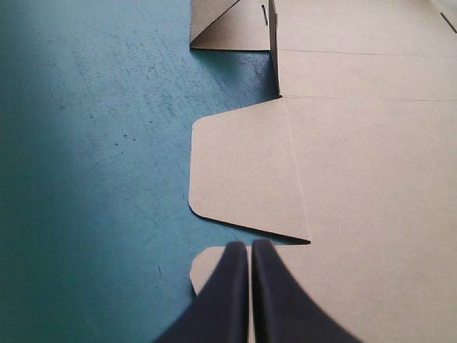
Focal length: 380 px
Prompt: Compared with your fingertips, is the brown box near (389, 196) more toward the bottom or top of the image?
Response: Top

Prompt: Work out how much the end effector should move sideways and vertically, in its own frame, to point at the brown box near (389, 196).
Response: 12.9 centimeters right, then 7.5 centimeters down

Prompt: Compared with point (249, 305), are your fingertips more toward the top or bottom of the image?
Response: Top

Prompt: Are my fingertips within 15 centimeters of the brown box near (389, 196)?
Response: No

